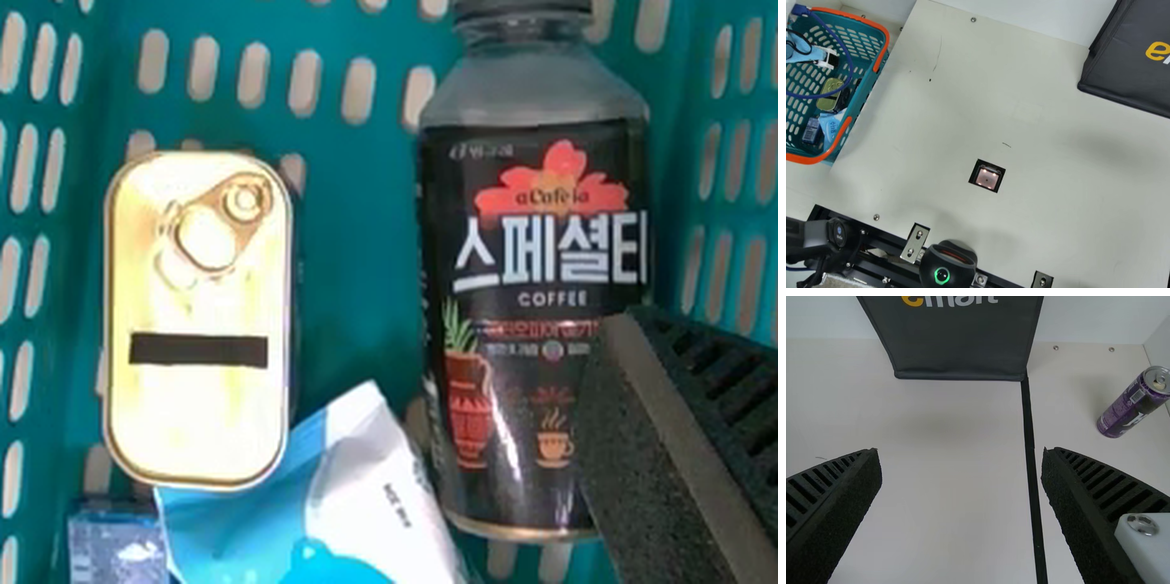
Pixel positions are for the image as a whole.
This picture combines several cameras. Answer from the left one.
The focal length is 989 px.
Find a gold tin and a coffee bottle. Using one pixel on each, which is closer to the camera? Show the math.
Gold tin: at (200, 321), depth ≈ 29.3 cm
Coffee bottle: at (536, 294), depth ≈ 26.5 cm
Compare the depths: 26.5 < 29.3
Answer: coffee bottle
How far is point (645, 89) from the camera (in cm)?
32.3
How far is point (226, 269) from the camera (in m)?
0.291
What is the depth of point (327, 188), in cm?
33.7
